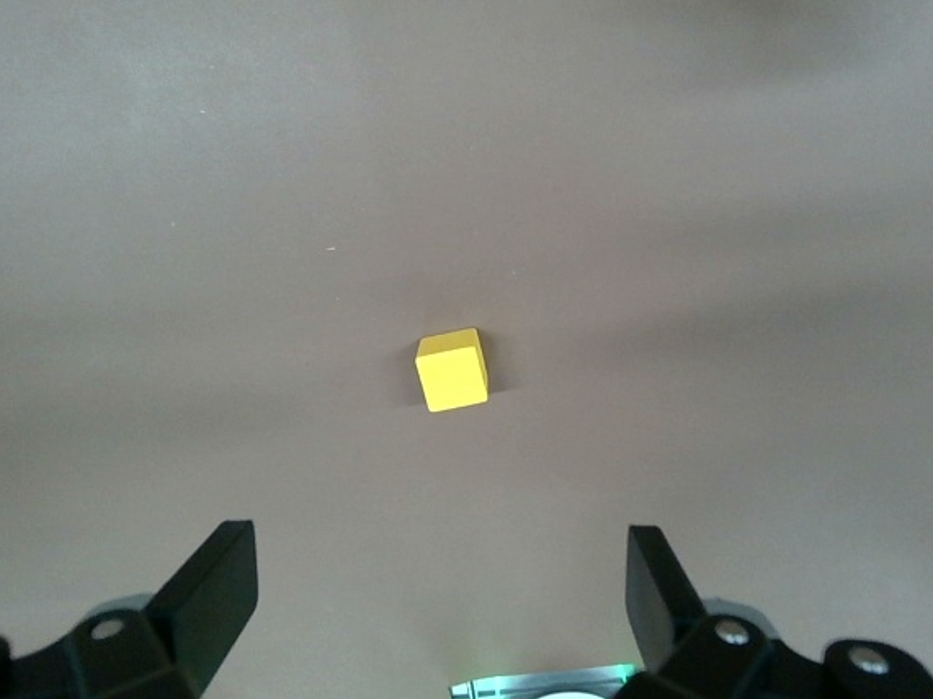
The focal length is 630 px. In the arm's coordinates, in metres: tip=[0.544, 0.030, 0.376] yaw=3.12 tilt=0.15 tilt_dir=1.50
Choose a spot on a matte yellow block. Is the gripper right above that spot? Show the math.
Matte yellow block: pixel (450, 361)
Where the gripper would land: (474, 263)
Error right in the image ~ -0.021 m
Error up in the image ~ -0.068 m
Image right, in the arm's axes = (cos(yaw), sin(yaw)) = (cos(3.12), sin(3.12)) = (-1.000, 0.022)
Image up, in the arm's axes = (-sin(yaw), cos(yaw)) = (-0.022, -1.000)
Move = error right * image right + error up * image up = -0.021 * (-1.000, 0.022) + (-0.068) * (-0.022, -1.000) = (0.022, 0.068) m
Target = tip + move = (0.544, 0.030) + (0.022, 0.068) = (0.566, 0.098) m
Distance to move = sqrt(0.022**2 + 0.068**2) = 0.071 m
Lined up (within 0.02 m)? 0.071 >= 0.02, so no
